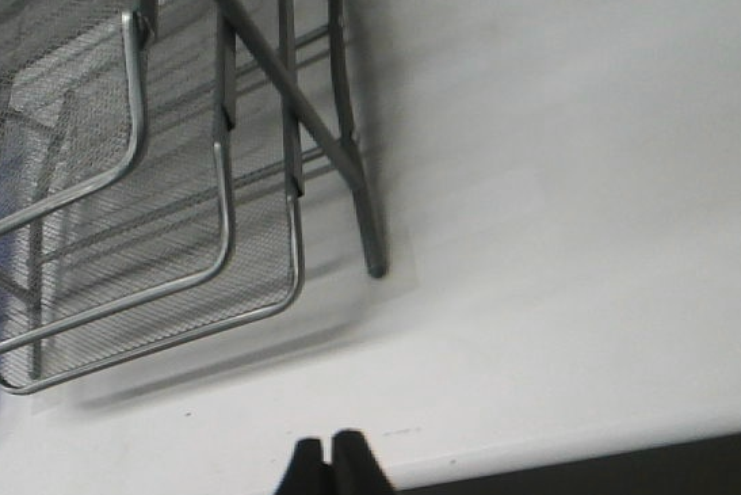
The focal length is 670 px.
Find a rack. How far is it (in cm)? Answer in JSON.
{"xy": [170, 251], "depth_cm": 46.8}
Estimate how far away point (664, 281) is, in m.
0.304
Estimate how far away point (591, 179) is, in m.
0.340
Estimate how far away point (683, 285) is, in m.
0.300
